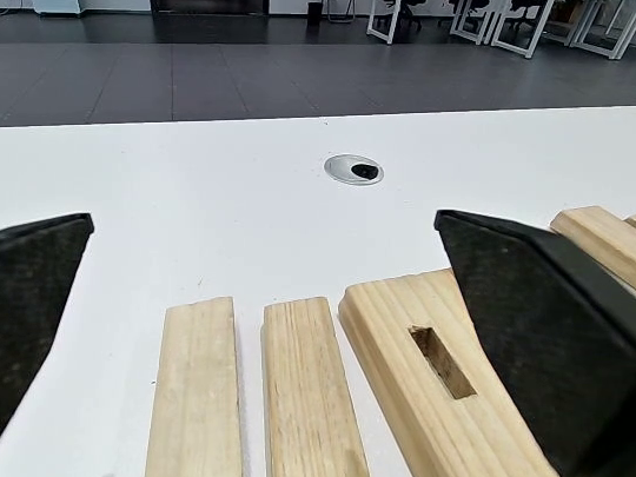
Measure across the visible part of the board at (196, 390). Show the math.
Real size ≈ 3.5 cm
Opposite edges: (156, 390), (237, 390)
Size in the image = 237 - 156 = 81 px
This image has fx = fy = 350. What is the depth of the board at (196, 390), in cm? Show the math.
Depth = focal length × real size / size in the image = 350 × 3.5 / 81 = 15.1 cm
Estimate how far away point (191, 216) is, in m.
0.29
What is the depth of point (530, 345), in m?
0.06
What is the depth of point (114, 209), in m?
0.29
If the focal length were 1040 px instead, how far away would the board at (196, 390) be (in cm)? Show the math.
Depth = focal length × real size / size in the image = 1040 × 3.5 / 81 = 44.9 cm
